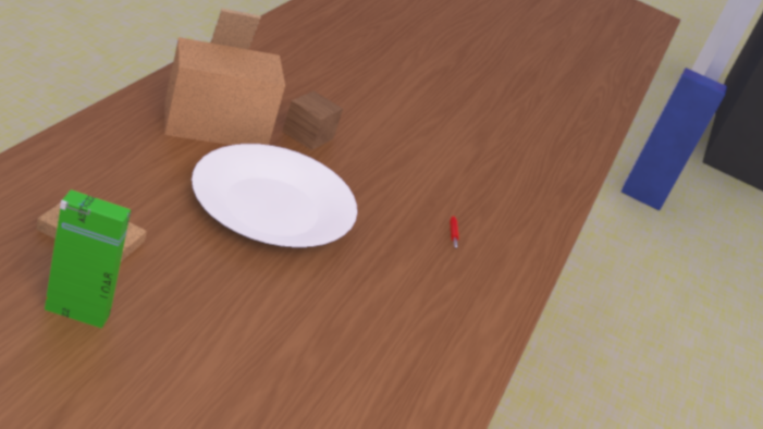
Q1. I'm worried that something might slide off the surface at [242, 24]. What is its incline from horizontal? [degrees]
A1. 67

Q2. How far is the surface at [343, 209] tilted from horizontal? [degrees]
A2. 29

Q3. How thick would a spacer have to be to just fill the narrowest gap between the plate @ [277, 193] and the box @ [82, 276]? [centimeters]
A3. 15.3

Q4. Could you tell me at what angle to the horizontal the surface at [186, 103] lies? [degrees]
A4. 90

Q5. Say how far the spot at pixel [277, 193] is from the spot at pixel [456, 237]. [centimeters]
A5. 20.4

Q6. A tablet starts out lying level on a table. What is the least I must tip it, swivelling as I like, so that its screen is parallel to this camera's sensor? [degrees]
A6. 56

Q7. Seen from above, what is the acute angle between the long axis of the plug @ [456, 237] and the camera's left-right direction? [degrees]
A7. 89

